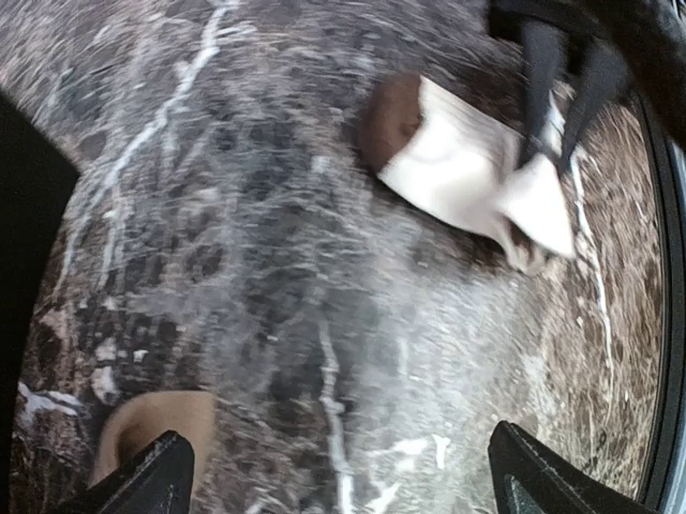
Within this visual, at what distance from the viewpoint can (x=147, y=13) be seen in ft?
0.54

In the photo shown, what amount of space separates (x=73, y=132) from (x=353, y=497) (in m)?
0.22

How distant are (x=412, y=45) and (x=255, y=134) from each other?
0.11 metres

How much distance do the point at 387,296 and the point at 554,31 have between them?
5.71 inches

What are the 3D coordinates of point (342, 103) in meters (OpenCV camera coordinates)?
(0.004, -0.077, 0.172)

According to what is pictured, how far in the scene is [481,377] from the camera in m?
0.16

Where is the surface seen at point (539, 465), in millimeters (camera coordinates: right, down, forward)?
(47, 47, 66)

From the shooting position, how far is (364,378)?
14.8 cm

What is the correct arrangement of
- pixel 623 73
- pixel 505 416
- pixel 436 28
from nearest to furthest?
pixel 623 73, pixel 505 416, pixel 436 28

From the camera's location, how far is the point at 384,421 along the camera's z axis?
146mm

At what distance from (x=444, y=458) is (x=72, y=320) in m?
0.18

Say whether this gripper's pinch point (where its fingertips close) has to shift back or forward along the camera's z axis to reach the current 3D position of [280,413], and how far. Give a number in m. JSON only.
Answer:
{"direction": "forward", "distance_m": 0.047}

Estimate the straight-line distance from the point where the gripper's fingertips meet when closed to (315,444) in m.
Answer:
0.05

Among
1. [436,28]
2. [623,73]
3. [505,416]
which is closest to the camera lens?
[623,73]

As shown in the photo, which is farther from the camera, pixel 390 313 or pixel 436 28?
pixel 436 28

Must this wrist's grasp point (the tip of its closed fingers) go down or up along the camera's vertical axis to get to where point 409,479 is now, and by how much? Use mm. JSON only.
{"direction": "down", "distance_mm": 45}

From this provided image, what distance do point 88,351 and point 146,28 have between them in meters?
0.17

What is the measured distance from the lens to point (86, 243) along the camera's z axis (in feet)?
0.45

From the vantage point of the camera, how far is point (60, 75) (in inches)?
5.89

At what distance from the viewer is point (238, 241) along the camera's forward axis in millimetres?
151

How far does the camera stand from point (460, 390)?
0.15 meters

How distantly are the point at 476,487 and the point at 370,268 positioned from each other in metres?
0.12

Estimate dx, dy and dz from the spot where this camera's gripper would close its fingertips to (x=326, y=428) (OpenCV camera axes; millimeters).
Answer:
(-6, 16, 49)

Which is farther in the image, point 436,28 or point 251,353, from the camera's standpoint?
point 436,28

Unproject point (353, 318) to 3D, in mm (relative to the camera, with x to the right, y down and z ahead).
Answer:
(8, 25, 153)

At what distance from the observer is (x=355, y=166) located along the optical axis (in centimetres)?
16.6
